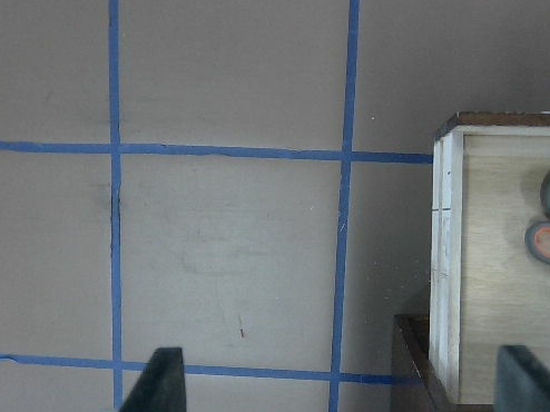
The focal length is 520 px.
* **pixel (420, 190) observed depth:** 52.0 cm
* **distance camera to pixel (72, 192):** 55.4 cm
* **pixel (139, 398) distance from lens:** 11.6 cm
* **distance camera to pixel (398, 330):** 49.9 cm
